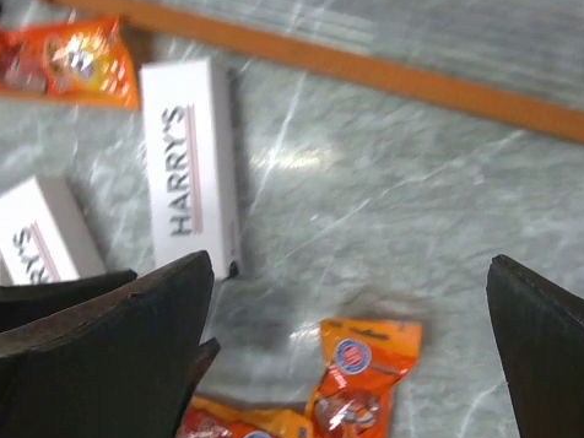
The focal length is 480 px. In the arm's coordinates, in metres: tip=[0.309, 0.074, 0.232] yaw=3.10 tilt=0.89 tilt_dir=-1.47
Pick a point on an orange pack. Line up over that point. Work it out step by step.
Orange pack: pixel (368, 355)
Going straight down, the gripper lands at: (409, 230)
Offset right in the picture ≈ -0.026 m
Offset up in the picture ≈ -0.089 m
Picture right, in the arm's axes = (cos(yaw), sin(yaw)) = (cos(3.10), sin(3.10)) = (-0.999, 0.042)
Picture up, in the arm's axes = (-sin(yaw), cos(yaw)) = (-0.042, -0.999)
Move = offset right × picture right + offset up × picture up = -0.026 × (-0.999, 0.042) + (-0.089) × (-0.042, -0.999) = (0.030, 0.088) m
New position = tip + move = (0.309, 0.074) + (0.030, 0.088) = (0.339, 0.162) m
Distance to move = √(0.030² + 0.088²) = 0.093 m
Lined up before the move (within 0.02 m)? 0.093 ≥ 0.02, so no
